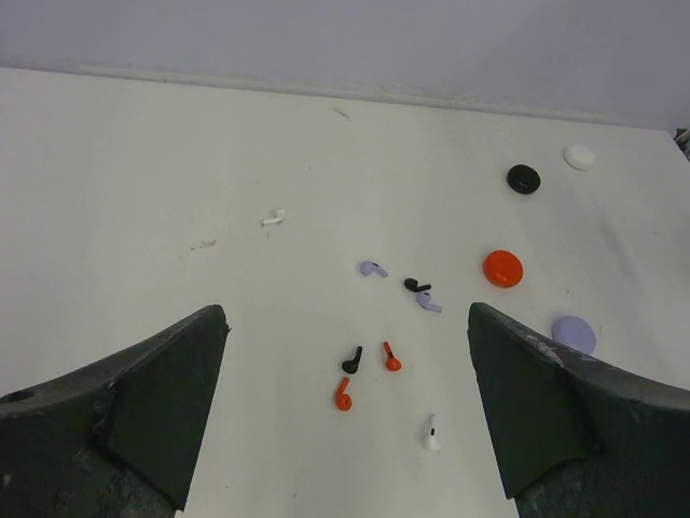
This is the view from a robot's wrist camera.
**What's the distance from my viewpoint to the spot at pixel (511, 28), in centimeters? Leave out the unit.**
59.2

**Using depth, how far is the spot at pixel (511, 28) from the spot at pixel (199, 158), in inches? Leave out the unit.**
18.4

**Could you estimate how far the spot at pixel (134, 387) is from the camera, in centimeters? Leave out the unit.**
8.6

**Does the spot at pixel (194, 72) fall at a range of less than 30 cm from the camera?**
No.

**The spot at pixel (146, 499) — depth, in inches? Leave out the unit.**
3.6

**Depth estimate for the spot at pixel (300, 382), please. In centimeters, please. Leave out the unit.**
40.8

